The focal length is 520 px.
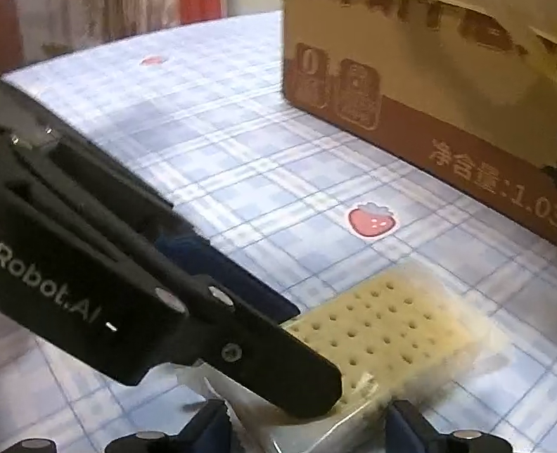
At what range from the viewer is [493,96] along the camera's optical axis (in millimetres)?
244

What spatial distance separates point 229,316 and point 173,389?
0.244 feet

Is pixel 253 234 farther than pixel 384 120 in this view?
No

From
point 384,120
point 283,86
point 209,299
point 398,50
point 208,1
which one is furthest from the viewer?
point 208,1

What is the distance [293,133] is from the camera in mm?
346

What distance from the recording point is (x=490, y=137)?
0.26m

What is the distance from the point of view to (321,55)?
1.095 feet

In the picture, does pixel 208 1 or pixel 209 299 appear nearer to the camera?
pixel 209 299

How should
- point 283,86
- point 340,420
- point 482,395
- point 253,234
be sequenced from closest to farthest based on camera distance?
1. point 340,420
2. point 482,395
3. point 253,234
4. point 283,86

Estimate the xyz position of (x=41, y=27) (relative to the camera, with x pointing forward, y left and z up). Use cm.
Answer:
(66.3, 34.0, 29.2)

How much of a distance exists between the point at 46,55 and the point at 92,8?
0.10m

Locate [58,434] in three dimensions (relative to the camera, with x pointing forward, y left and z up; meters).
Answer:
(0.160, 0.077, -0.070)

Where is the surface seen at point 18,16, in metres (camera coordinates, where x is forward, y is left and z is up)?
(0.626, 0.361, 0.300)

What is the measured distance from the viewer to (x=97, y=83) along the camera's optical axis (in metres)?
0.44

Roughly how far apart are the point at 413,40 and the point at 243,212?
0.13m

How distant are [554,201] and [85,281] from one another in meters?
0.23

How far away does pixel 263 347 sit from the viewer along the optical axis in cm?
12.7

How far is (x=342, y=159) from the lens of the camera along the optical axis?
1.043ft

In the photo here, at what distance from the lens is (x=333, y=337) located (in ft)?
0.54

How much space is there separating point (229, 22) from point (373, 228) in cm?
45.5

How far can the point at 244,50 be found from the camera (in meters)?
0.51

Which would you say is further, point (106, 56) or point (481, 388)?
point (106, 56)

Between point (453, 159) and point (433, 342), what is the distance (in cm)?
14.3
